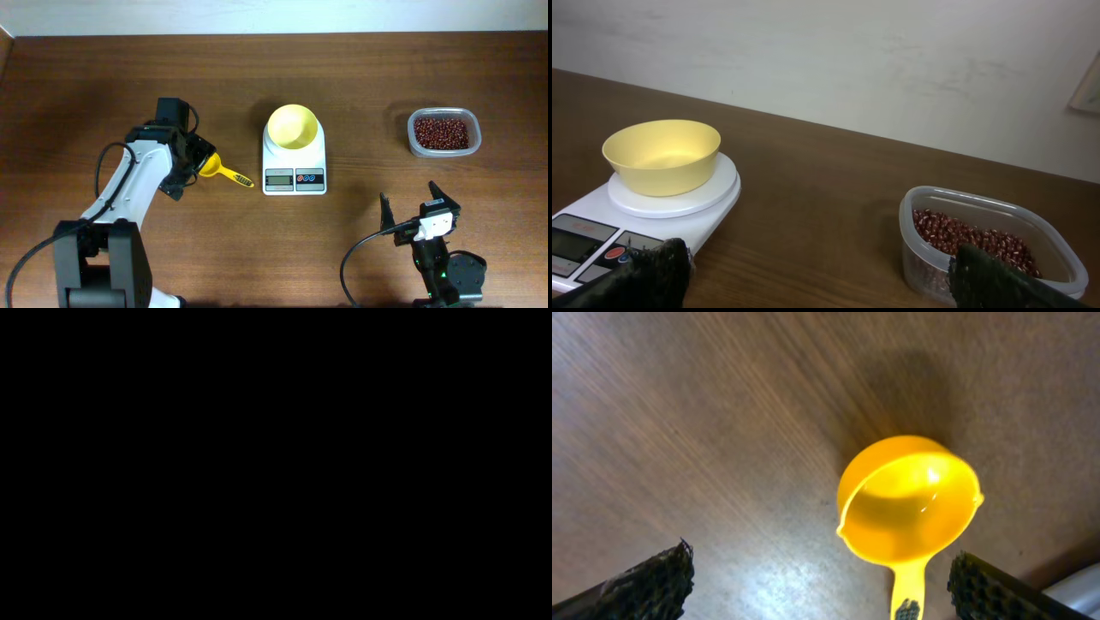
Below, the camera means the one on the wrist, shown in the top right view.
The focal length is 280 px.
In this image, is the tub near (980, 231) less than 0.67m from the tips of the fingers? Yes
